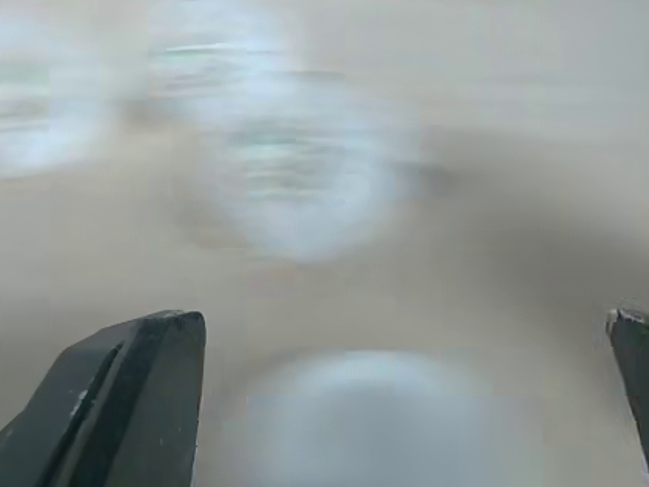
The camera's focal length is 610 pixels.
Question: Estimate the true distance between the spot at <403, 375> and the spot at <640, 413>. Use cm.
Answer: 8.7

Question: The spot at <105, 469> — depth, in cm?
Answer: 6.0

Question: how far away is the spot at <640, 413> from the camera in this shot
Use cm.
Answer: 8.9

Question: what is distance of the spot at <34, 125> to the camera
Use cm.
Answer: 27.8

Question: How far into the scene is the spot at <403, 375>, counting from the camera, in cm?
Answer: 17.1

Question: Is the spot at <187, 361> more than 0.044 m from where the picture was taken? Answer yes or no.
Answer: Yes.

